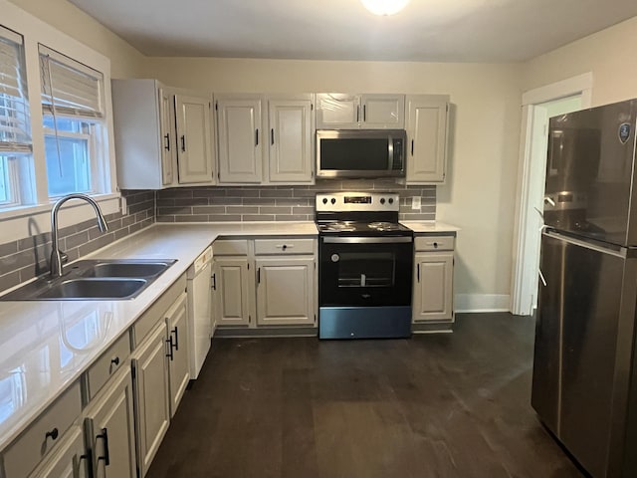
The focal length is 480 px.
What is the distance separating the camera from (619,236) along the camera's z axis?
190cm

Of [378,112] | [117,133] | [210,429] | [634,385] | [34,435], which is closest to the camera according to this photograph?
[34,435]

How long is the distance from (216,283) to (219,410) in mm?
1180

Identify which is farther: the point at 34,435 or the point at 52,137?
the point at 52,137

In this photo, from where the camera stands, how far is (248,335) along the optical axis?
3.88 m

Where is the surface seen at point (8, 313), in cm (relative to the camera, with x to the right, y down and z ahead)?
(-117, 28, 180)

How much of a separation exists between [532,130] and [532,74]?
0.47 m

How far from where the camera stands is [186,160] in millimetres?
3666

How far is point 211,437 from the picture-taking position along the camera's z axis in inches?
97.3

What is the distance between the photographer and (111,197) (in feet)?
10.5

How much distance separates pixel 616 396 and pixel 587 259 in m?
0.58

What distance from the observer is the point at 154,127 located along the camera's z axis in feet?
10.8

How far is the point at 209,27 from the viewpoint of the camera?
122 inches

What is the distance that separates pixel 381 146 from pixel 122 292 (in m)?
2.32

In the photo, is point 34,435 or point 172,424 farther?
point 172,424

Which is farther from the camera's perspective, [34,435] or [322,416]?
[322,416]

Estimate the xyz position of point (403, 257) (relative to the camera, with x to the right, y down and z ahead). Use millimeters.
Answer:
(666, 144, 3732)

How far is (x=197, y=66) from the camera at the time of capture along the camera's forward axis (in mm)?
4012

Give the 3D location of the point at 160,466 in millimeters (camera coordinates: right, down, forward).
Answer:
(-741, 1068, 2240)

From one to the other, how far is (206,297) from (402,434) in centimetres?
154

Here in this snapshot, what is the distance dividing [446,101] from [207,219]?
2.27m

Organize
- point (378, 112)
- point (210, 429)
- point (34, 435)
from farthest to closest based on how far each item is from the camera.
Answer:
point (378, 112)
point (210, 429)
point (34, 435)

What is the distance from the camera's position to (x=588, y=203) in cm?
211
